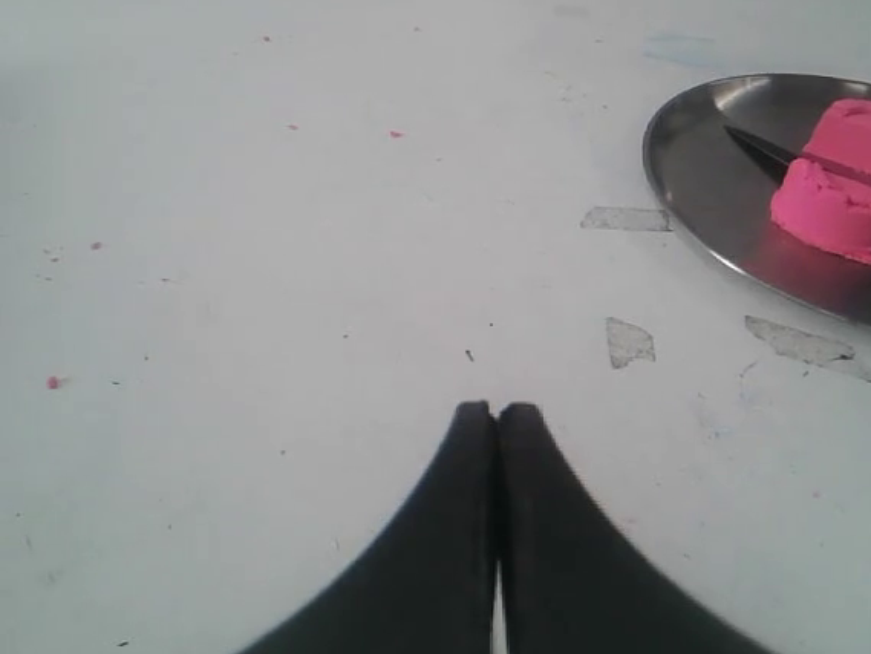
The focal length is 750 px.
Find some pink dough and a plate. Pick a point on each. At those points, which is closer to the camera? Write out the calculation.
Pink dough: pixel (854, 221), depth ≈ 38.3 cm
Plate: pixel (712, 187), depth ≈ 43.3 cm
Depths: 38.3 < 43.3
Closer: pink dough
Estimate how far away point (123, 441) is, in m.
0.27
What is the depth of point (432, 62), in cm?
54.5
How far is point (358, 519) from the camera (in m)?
0.25
